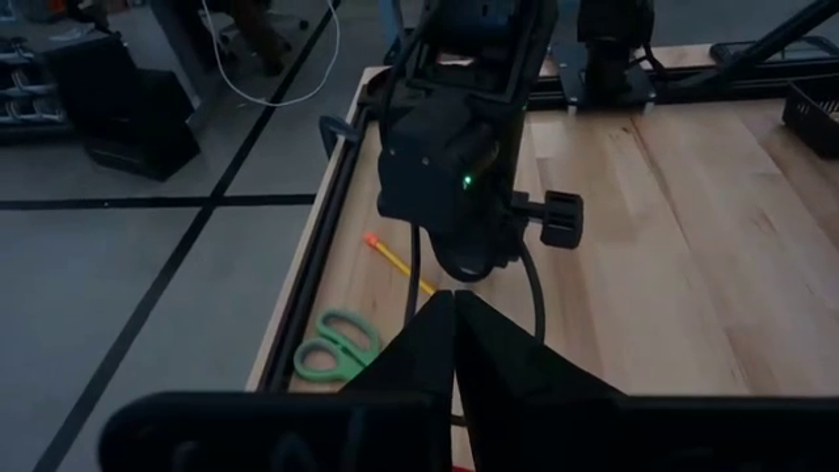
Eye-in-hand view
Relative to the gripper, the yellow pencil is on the left.
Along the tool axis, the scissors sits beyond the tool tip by 22.7 cm.
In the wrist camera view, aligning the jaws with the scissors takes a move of 7.2 cm to the left and 17.6 cm down.
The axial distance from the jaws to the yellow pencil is 36.3 cm.
